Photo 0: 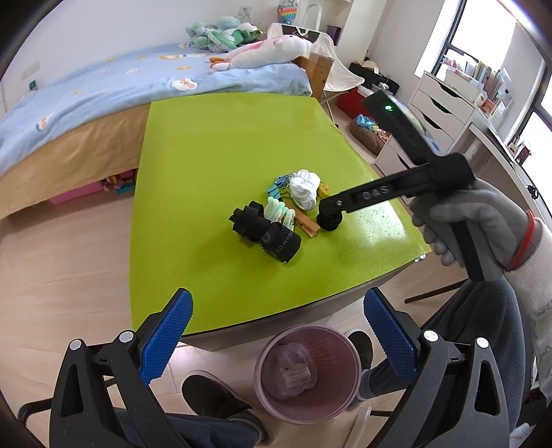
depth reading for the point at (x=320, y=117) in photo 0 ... 20.3 inches.
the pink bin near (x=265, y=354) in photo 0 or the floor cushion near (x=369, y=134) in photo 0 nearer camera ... The pink bin.
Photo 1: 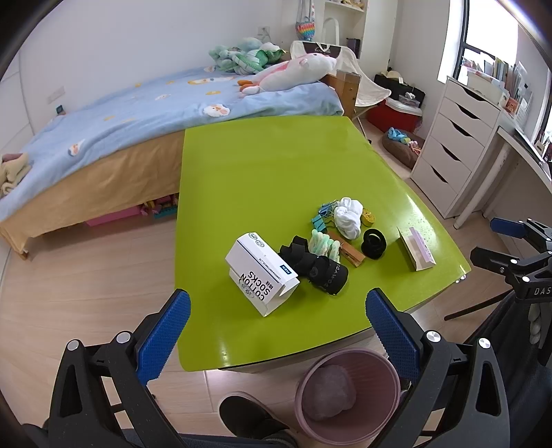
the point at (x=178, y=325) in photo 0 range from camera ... 3.5 inches.
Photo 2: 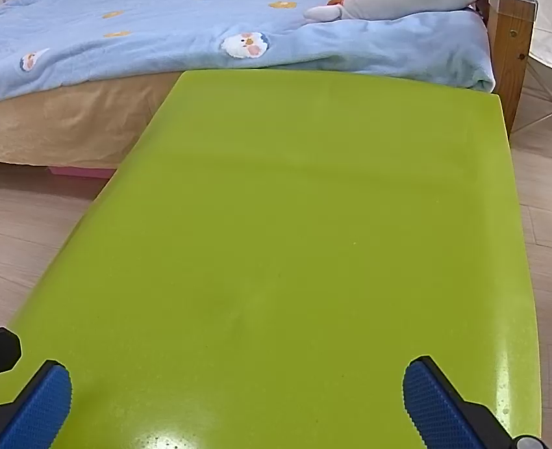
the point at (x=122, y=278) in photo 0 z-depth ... 20.8 inches.
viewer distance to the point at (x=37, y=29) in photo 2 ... 42.3 inches.
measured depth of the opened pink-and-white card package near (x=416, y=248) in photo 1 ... 10.3 inches.
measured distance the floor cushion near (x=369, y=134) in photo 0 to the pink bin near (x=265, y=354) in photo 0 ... 55.6 inches.
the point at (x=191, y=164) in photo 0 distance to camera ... 12.1 inches.
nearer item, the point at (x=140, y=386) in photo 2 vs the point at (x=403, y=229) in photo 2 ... The point at (x=140, y=386) in photo 2.
